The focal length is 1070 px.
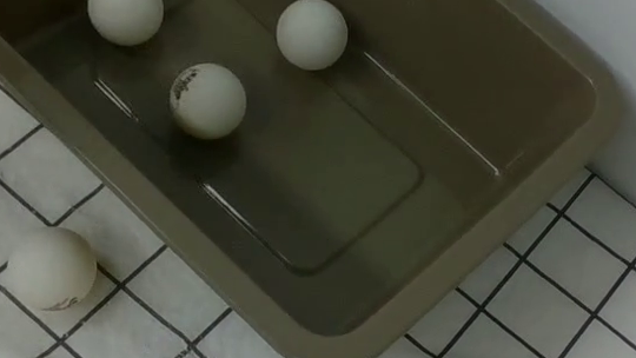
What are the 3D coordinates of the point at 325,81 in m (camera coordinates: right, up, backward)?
(0.005, 0.056, -0.614)

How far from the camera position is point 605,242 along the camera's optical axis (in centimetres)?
58.6

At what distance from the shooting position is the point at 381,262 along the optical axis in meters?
0.561

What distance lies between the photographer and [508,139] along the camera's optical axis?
586mm

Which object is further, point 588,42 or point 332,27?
point 332,27

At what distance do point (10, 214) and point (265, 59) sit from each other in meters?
0.167

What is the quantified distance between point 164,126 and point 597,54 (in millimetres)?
234

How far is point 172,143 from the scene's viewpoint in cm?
58.0

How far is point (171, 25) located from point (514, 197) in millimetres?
238

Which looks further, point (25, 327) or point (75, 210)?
point (75, 210)

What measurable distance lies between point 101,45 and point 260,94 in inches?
3.63

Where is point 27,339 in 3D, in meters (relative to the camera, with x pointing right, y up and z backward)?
(-0.138, -0.077, -0.514)

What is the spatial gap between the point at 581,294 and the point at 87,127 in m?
0.273

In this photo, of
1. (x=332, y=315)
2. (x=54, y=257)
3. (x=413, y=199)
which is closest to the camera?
(x=54, y=257)

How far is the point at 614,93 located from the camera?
525 mm

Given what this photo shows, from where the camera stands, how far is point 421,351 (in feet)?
1.766

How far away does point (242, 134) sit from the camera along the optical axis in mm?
589

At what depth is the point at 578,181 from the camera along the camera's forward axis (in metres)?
0.604

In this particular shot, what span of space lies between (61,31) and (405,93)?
19.6 centimetres

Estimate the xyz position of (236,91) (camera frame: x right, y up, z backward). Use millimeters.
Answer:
(-43, 46, -566)

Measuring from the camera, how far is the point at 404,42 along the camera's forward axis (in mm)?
607

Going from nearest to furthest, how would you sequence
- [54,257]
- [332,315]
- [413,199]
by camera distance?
[54,257], [332,315], [413,199]
